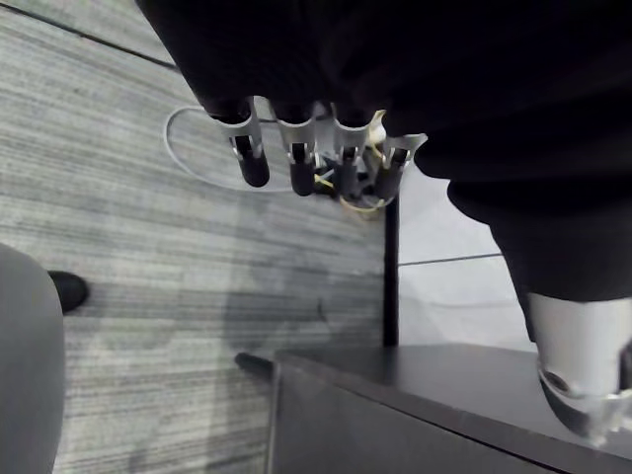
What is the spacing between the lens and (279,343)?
684 millimetres

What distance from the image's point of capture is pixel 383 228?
917 millimetres

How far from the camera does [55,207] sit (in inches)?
19.99

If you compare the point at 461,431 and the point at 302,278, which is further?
the point at 302,278

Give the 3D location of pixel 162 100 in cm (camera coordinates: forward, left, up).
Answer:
(63.4, 34.3, 31.1)

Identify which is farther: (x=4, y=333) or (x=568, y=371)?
(x=4, y=333)

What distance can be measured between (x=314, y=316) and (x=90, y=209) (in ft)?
1.67

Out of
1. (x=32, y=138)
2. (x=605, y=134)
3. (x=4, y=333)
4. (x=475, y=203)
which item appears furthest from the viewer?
(x=32, y=138)

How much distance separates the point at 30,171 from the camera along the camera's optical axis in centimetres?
49.8

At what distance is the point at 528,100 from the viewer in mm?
49

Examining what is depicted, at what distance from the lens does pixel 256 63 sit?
0.08m

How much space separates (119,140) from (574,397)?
72.4 centimetres

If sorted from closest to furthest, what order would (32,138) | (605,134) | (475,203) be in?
(605,134) < (475,203) < (32,138)

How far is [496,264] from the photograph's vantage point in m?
0.64

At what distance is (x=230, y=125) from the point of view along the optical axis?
4.46 inches

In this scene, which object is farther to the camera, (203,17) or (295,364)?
(295,364)

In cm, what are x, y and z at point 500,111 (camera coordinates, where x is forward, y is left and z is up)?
(5.3, -3.1, 2.4)

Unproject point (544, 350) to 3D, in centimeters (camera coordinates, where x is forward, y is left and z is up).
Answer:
(8.9, -6.6, -3.1)

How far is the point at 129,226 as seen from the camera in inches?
22.16

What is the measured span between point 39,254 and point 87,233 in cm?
7.3

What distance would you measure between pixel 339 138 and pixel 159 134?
606mm

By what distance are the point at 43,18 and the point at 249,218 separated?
52.3cm

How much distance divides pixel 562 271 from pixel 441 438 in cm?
18.7
